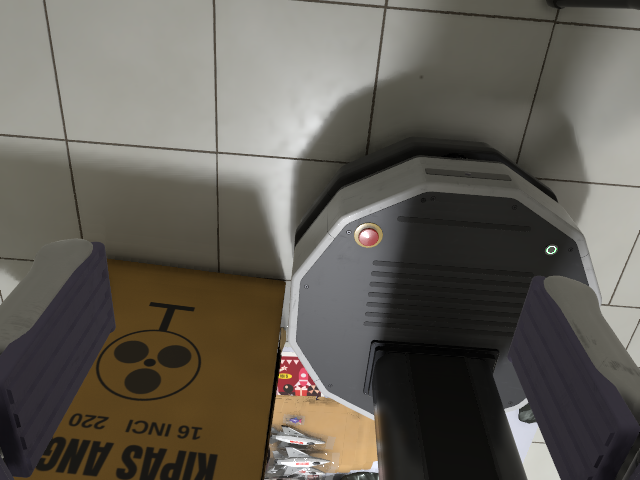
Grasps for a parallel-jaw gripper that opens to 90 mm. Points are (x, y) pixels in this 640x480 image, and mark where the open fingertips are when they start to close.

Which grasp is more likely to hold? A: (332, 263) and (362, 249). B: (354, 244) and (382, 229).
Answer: B

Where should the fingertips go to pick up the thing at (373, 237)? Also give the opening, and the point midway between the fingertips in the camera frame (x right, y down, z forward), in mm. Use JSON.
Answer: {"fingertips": [[356, 246], [380, 226]], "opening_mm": 53, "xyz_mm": [80, -6, 942]}

